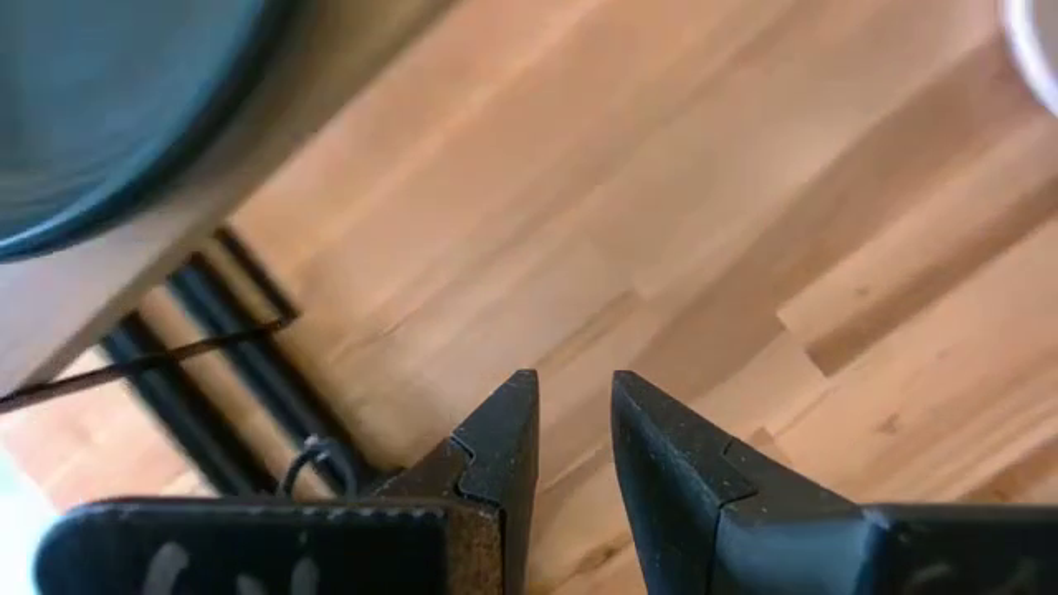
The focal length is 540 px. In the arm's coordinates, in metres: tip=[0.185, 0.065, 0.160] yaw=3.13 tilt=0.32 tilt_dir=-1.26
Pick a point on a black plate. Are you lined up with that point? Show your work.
Black plate: pixel (129, 73)
Going straight down, the gripper lands at: (588, 324)
Gap right in the picture ≈ -0.122 m
Gap up in the picture ≈ 0.080 m
Picture right, in the arm's axes = (cos(yaw), sin(yaw)) = (cos(3.13), sin(3.13)) = (-1.000, 0.012)
Picture up, in the arm's axes = (-sin(yaw), cos(yaw)) = (-0.012, -1.000)
Move = gap right × picture right + gap up × picture up = -0.122 × (-1.000, 0.012) + 0.080 × (-0.012, -1.000) = (0.121, -0.081) m
New position = tip + move = (0.185, 0.065) + (0.121, -0.081) = (0.306, -0.016) m
Length of the move = √(0.121² + (-0.081)²) = 0.146 m
Lined up (within 0.02 m)? 0.146 ≥ 0.02, so no
